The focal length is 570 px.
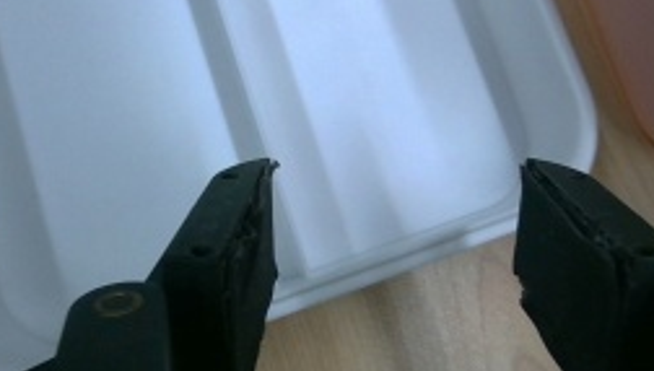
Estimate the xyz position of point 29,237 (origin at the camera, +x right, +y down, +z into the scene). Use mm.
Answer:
(-78, 14, 152)

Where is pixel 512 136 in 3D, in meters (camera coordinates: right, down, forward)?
(0.054, -0.014, 0.162)

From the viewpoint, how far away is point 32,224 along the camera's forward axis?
153 millimetres

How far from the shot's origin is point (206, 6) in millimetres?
163

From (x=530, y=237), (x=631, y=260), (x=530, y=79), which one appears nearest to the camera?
(x=631, y=260)

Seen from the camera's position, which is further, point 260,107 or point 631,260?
point 260,107

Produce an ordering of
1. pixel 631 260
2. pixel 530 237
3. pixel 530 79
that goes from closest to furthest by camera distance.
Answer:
pixel 631 260 < pixel 530 237 < pixel 530 79

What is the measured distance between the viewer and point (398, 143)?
0.527 ft

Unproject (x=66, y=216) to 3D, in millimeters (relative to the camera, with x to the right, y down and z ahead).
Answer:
(-70, 8, 154)

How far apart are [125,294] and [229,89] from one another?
99mm

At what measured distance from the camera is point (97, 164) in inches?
6.14

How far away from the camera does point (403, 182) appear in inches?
6.27

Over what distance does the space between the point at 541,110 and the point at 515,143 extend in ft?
0.049

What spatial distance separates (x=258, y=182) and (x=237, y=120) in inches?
2.80

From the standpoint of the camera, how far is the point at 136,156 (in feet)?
0.514

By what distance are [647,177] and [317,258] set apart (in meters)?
0.101

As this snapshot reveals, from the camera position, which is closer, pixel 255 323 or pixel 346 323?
pixel 255 323

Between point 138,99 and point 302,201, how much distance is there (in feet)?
0.176

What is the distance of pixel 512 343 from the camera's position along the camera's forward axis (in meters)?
0.156

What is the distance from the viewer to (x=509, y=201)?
0.156 meters

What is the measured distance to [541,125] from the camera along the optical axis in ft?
0.499

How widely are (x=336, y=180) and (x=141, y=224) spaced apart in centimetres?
5.4

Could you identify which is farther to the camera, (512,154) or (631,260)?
(512,154)
